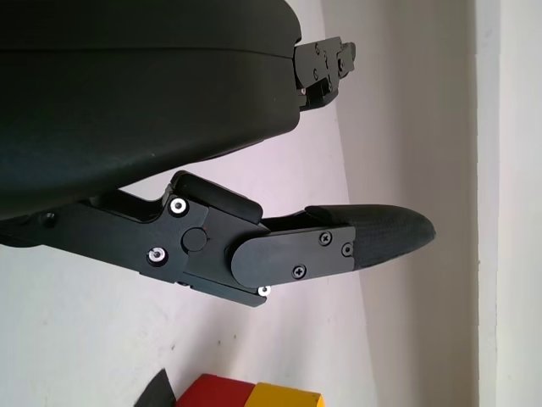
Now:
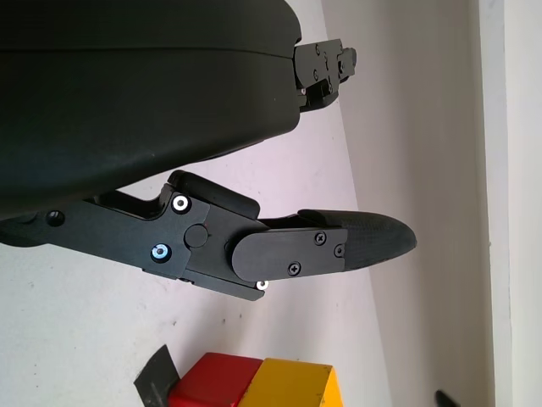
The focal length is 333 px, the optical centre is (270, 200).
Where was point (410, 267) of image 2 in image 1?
[400, 285]
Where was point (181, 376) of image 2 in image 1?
[177, 398]
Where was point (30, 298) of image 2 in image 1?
[43, 332]
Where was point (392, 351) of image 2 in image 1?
[381, 365]
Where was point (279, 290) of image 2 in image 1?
[272, 310]
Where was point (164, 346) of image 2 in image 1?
[163, 370]
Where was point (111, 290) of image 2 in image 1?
[116, 320]
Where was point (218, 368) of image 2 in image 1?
[212, 390]
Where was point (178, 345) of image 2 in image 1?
[175, 368]
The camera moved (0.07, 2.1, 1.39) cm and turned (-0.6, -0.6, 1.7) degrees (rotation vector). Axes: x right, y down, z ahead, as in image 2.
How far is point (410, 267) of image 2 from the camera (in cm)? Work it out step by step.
Match in image 1: (400, 285)
Lens distortion: small
Without the rotation = (400, 285) rotated by (0.6, 0.6, -1.7) degrees = (406, 278)
Parallax in y = 278 − 267 = 11 px
Pixels from centre = 278 − 200 = 78 px
Depth = (focal length × move down − pixels from centre × move ahead) ÷ parallax = (333 × 2.1 − 78 × 1.39) ÷ 11 = (699.3 − 108.42) ÷ 11 = 590.88 ÷ 11 = 53.7 cm
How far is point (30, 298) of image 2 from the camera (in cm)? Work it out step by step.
Match in image 1: (43, 332)
Lens distortion: small
Without the rotation = (43, 332) rotated by (0.6, 0.6, -1.7) degrees = (53, 334)
Parallax in y = 334 − 298 = 36 px
Pixels from centre = 334 − 200 = 134 px
Depth = (focal length × move down − pixels from centre × move ahead) ÷ parallax = (333 × 2.1 − 134 × 1.39) ÷ 36 = (699.3 − 186.26) ÷ 36 = 513.04 ÷ 36 = 14.3 cm
